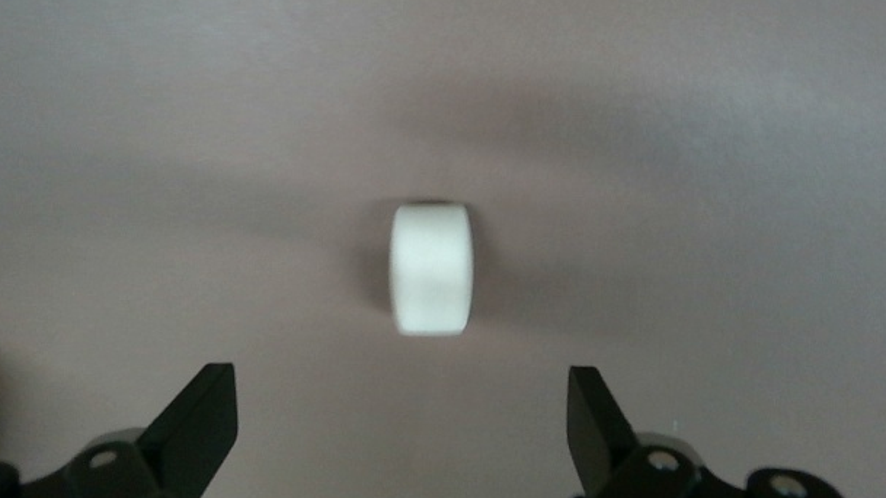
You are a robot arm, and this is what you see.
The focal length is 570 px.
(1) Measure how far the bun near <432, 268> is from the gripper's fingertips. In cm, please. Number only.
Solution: 9.0
